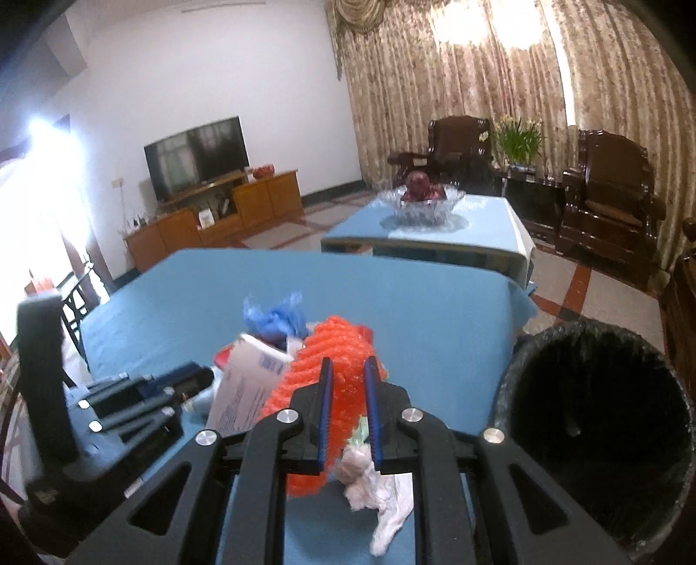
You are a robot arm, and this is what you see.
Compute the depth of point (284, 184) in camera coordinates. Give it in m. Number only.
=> 2.88
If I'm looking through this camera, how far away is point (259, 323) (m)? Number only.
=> 0.39
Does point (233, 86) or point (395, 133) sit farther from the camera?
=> point (395, 133)
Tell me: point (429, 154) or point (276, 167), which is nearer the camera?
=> point (429, 154)
